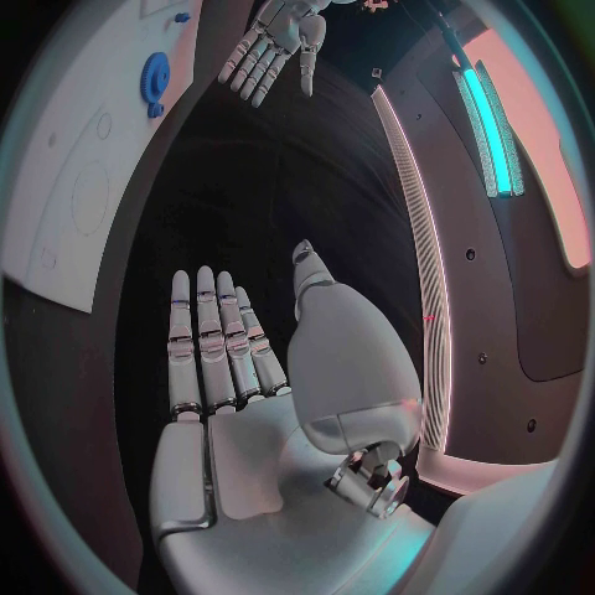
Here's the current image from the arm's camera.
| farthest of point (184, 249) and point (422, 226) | Point (422, 226) |
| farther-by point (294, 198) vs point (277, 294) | 13 centimeters |
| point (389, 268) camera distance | 100 centimeters |
